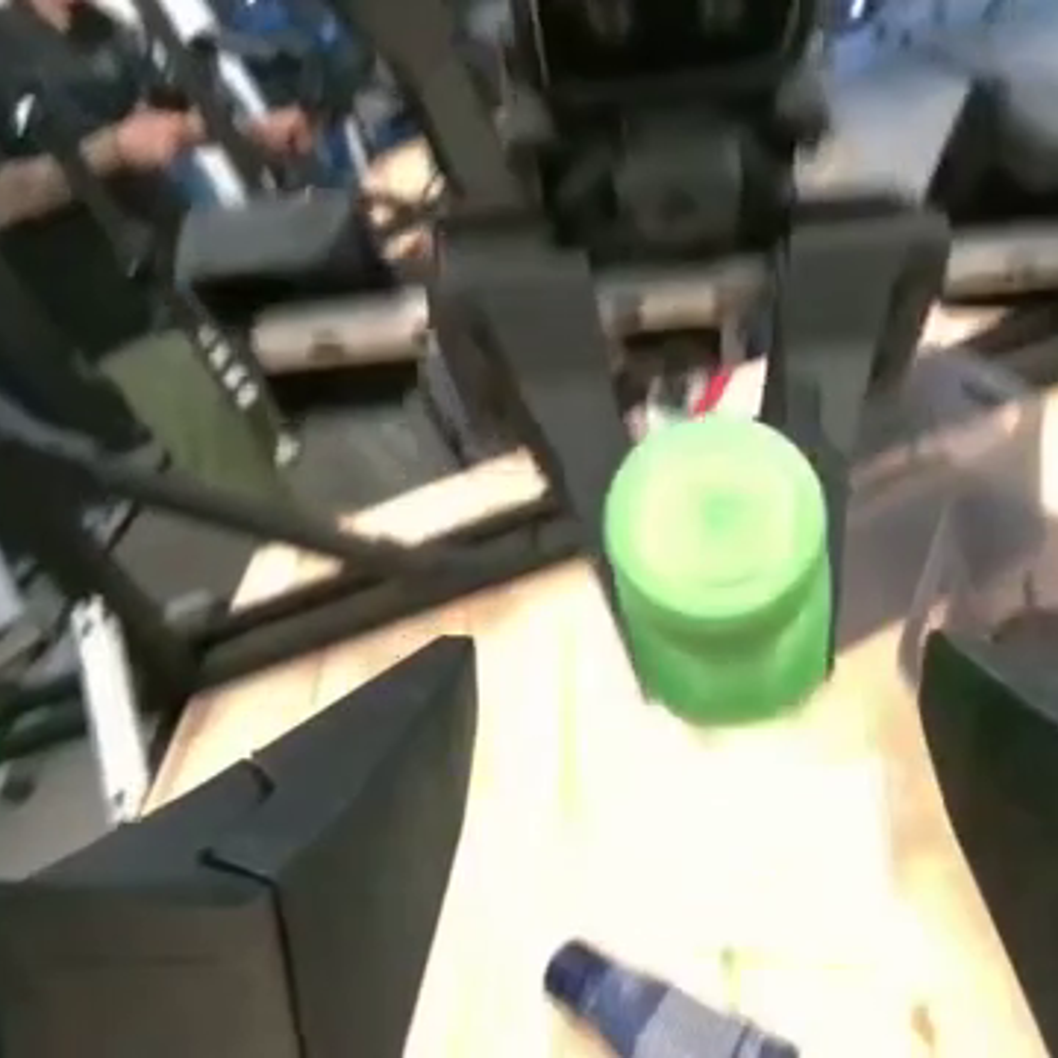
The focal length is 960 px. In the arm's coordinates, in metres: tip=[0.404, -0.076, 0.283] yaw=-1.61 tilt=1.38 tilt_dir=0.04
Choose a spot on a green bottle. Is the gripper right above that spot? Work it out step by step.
Green bottle: at (715, 495)
Going straight down, the gripper lands at: (721, 687)
Error right in the picture ≈ 0.008 m
Error up in the picture ≈ -0.003 m
Picture right, in the arm's axes = (cos(yaw), sin(yaw)) = (cos(-1.61), sin(-1.61)) = (-0.039, -0.999)
Picture up, in the arm's axes = (-sin(yaw), cos(yaw)) = (0.999, -0.039)
Move = error right × picture right + error up × picture up = 0.008 × (-0.039, -0.999) + (-0.003) × (0.999, -0.039) = (-0.003, -0.008) m
New position = tip + move = (0.404, -0.076) + (-0.003, -0.008) = (0.401, -0.084) m
Length of the move = √((-0.003)² + (-0.008)²) = 0.009 m
Lined up (within 0.02 m)? 0.009 < 0.02, so yes
